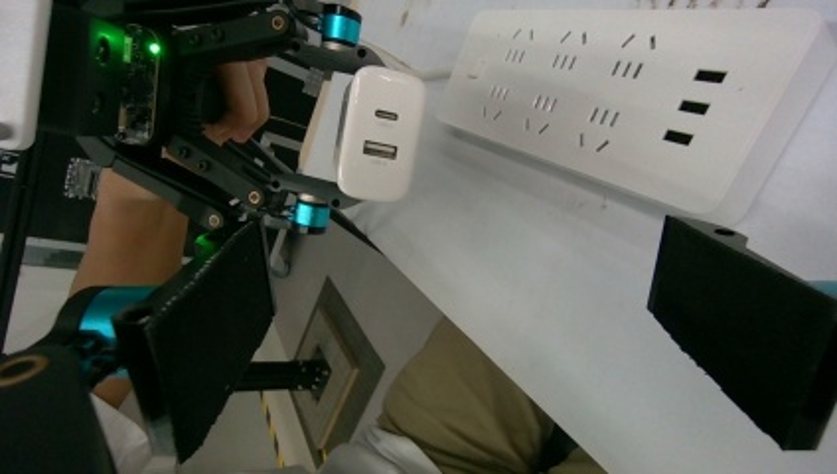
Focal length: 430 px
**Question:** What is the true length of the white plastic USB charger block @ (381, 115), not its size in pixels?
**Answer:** Approximately 5 centimeters.

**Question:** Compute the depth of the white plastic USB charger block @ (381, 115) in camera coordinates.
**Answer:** Approximately 15 centimeters.

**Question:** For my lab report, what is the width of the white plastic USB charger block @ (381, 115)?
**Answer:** Approximately 3 centimeters.

